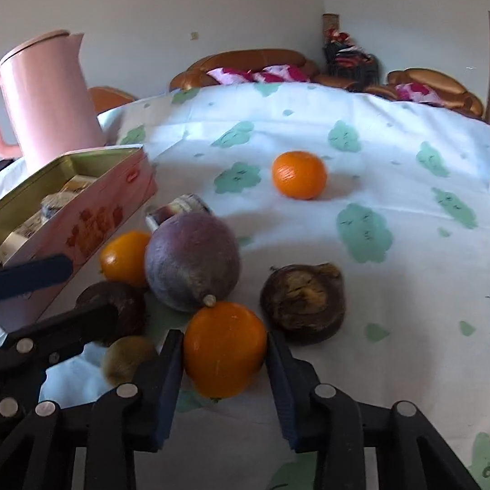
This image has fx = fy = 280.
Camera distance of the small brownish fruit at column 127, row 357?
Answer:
The camera is 0.113 meters from the small brownish fruit at column 127, row 357.
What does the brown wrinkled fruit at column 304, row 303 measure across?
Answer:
Around 0.040 meters, I'd say.
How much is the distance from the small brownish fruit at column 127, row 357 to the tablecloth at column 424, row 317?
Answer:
About 0.157 meters, straight-line.
